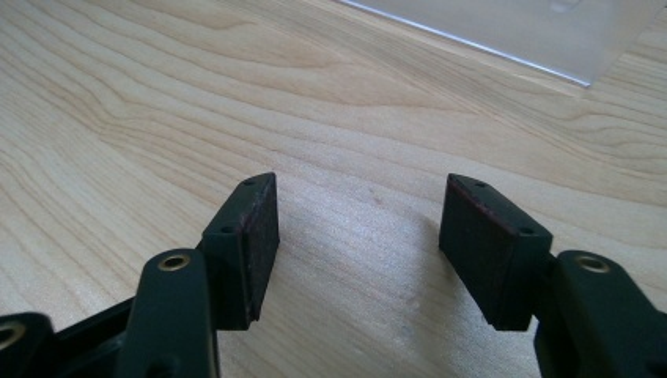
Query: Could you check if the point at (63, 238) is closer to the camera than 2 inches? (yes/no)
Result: No
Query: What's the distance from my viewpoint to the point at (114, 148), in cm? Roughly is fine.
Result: About 13 centimeters
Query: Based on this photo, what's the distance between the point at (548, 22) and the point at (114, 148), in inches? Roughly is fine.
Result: About 7 inches
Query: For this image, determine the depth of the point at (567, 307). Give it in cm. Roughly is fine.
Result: About 6 centimeters
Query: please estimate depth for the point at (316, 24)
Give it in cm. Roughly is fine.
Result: About 16 centimeters
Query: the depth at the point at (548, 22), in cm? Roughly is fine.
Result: About 13 centimeters
